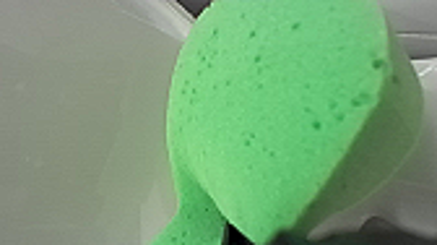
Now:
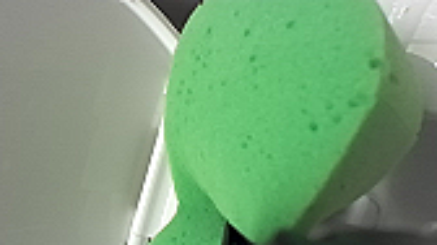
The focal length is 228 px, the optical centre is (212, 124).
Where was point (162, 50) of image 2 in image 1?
hidden
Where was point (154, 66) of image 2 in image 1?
hidden
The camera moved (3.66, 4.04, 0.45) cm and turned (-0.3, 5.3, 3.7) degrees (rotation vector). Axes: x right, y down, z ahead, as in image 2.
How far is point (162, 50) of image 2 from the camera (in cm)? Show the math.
Match in image 1: hidden, so can't triangulate
Depth ~ 23.7 cm
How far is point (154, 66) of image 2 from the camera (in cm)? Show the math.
Match in image 1: hidden, so can't triangulate
Depth ~ 23.8 cm
